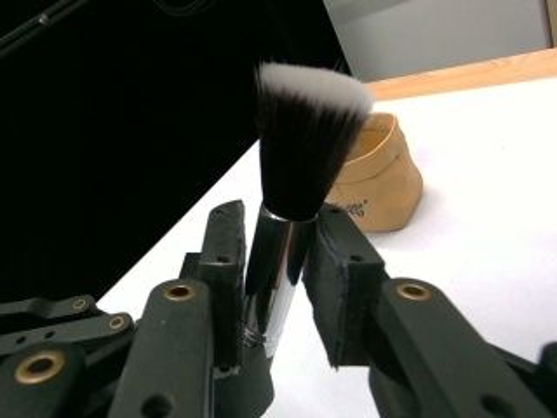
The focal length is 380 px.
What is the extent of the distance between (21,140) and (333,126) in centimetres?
106.0

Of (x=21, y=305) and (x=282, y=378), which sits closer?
(x=21, y=305)

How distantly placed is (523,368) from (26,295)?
1.14 metres

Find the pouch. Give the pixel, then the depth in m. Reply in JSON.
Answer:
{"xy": [375, 178], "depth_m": 0.287}

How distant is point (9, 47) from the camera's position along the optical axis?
85.0 centimetres

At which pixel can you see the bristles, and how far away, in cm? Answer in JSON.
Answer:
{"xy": [305, 131], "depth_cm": 6.7}

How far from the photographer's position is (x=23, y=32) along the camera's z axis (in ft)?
2.84

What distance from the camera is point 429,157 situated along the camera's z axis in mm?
366

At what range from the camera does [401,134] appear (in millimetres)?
291

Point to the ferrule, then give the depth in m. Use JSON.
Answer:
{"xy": [279, 253], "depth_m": 0.083}

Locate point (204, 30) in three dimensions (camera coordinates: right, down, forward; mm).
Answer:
(-230, -553, 1152)

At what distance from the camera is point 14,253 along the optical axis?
911mm

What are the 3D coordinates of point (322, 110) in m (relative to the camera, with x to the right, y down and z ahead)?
(0.007, -0.017, 0.065)

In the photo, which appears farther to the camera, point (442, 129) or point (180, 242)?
point (180, 242)

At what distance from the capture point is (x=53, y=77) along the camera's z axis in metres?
0.92

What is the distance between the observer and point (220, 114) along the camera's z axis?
123.1 centimetres

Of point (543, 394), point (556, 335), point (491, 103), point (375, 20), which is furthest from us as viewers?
point (375, 20)

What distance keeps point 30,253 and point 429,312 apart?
110.3cm

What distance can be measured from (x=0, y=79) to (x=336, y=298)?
1.08m

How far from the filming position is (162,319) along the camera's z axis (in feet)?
0.20
